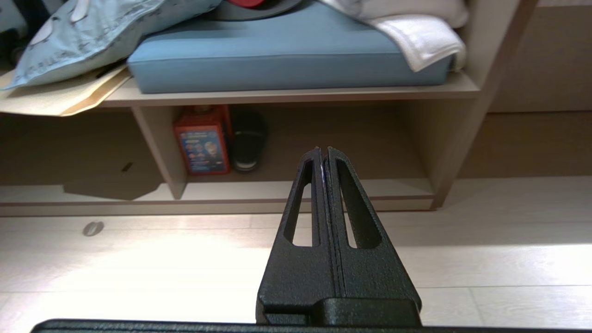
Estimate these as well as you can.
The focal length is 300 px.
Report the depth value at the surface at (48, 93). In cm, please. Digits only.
69.7
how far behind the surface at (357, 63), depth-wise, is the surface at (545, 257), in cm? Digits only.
17.2
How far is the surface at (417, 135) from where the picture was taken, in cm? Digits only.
103.3
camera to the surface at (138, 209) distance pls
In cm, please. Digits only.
95.4
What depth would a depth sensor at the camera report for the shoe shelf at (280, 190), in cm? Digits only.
93.8
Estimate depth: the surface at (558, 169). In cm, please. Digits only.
104.4
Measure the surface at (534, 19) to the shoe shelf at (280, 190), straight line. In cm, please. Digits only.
101.4
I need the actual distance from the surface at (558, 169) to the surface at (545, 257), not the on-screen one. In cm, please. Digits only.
39.7
